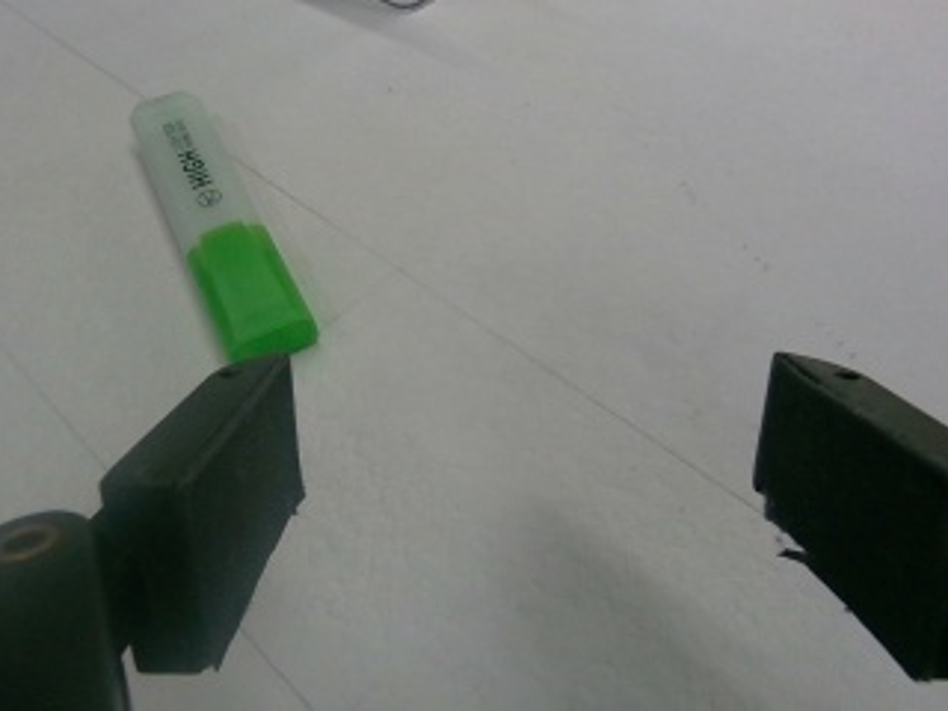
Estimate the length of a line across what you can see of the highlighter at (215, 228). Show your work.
Physical size: about 2.4 cm
Endpoints: (178, 245), (256, 210)
Size in pixels = sqrt((256 - 178)^2 + (245 - 210)^2) = 85 px
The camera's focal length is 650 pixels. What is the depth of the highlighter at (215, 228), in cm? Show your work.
Distance from the camera = focal length * physical size / size in pixels = 650 * 2.4 / 85 = 18.4 cm
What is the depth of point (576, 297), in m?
0.186
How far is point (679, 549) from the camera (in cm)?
14.6
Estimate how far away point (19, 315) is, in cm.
18.5
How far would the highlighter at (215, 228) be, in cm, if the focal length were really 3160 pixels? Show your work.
Distance from the camera = focal length * physical size / size in pixels = 3160 * 2.4 / 85 = 89.2 cm
